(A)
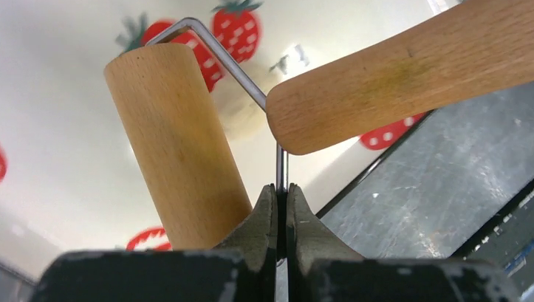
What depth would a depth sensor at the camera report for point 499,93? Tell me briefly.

About 27.8 cm from the camera.

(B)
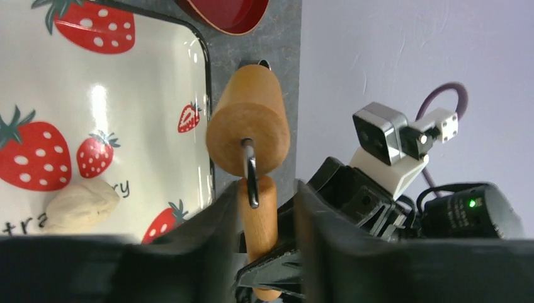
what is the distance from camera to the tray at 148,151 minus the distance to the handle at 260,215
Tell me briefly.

About 9.8 cm.

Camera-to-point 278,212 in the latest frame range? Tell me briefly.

About 23.9 cm from the camera.

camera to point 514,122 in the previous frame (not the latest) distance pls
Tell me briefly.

About 29.1 cm from the camera.

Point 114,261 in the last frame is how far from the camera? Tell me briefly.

3.6 cm from the camera.

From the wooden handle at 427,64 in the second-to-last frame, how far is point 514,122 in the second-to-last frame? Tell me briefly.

My estimate is 28.3 cm.

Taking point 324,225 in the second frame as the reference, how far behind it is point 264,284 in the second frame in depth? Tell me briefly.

About 11.7 cm further away.

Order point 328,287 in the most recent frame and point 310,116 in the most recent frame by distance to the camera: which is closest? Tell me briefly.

Point 328,287 in the most recent frame is nearer.

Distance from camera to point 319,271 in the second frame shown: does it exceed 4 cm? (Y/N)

Y

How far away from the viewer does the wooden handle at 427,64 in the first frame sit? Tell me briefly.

The depth is 8.6 cm.

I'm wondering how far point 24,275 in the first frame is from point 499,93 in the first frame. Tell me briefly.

roughly 40.2 cm

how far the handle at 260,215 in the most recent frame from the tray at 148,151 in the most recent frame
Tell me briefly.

It's about 16.1 cm.

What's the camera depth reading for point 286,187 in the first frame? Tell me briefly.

The camera is 13.5 cm from point 286,187 in the first frame.

